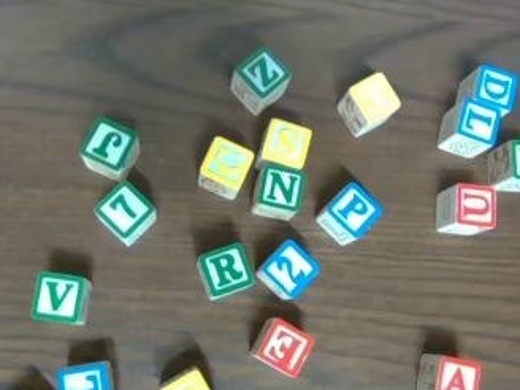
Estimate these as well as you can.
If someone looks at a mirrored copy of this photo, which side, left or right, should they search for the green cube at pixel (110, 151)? right
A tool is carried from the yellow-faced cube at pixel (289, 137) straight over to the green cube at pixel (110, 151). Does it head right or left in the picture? left
